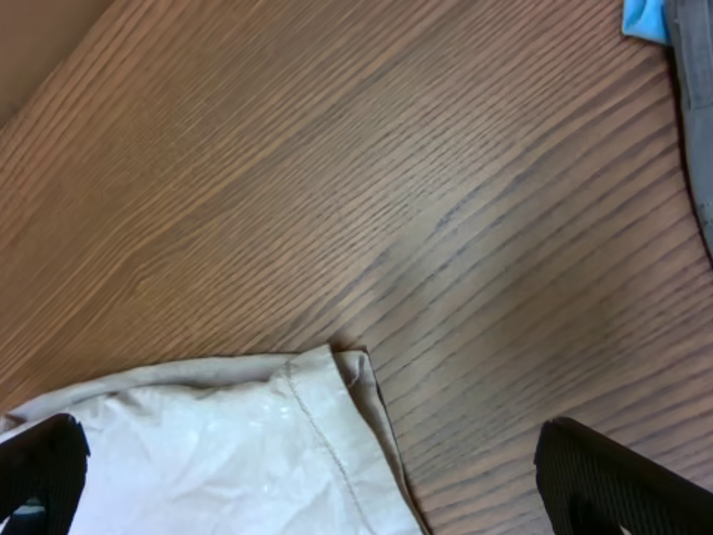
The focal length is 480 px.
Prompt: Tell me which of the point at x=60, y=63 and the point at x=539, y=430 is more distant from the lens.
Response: point at x=60, y=63

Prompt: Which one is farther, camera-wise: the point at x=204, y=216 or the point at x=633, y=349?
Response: point at x=204, y=216

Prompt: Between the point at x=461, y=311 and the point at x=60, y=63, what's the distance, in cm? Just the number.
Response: 32.9

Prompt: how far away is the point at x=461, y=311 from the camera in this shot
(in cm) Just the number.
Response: 27.0

